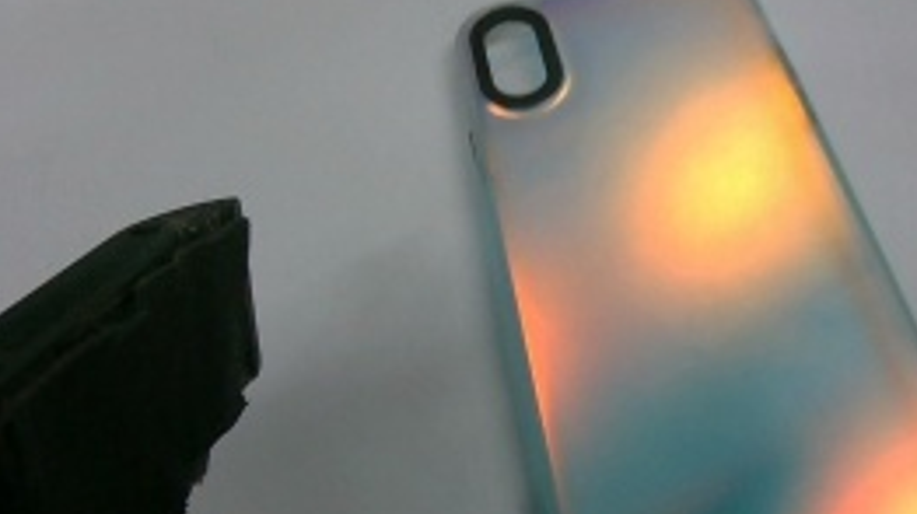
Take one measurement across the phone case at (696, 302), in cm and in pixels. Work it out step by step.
Physical span: about 7.9 cm
Endpoints: (506, 342), (879, 264)
Span in the image = sqrt((879 - 506)^2 + (342 - 264)^2) = 381 px
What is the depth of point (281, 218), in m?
0.17
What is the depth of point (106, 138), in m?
0.19
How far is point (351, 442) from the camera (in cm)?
14.6
